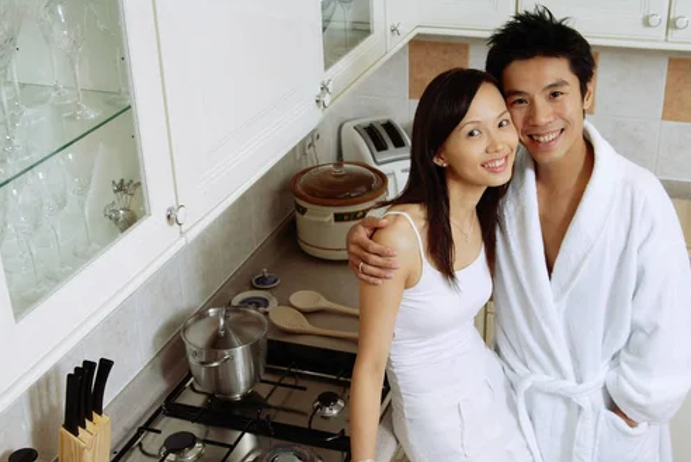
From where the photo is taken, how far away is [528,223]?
199 cm

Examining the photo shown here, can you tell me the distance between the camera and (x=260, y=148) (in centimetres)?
171

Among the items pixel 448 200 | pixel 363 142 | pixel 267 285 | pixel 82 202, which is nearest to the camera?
pixel 82 202

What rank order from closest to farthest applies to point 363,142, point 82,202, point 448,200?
point 82,202, point 448,200, point 363,142

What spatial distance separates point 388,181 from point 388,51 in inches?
18.5

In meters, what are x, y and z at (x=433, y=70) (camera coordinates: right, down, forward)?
(0.29, -0.52, 3.08)

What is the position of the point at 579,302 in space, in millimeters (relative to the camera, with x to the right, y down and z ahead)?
(497, 152, 1995)

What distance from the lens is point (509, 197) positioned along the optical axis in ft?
6.69

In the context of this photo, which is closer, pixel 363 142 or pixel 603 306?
pixel 603 306

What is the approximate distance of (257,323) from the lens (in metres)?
2.05

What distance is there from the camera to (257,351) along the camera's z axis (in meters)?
2.00

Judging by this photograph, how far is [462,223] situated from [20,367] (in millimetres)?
1002

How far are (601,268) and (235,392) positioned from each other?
0.81m

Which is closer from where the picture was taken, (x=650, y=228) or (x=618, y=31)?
(x=650, y=228)

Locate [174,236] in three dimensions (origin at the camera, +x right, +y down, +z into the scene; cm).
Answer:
(-26, 1, 147)

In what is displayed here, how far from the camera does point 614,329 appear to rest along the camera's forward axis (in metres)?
1.99

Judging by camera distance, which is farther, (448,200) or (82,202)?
(448,200)

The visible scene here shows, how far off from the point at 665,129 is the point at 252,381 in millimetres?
1615

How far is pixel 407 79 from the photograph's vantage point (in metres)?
3.12

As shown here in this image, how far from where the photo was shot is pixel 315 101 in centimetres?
194

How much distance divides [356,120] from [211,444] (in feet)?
4.80

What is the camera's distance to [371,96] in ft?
10.4

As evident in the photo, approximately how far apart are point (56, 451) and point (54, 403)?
96mm
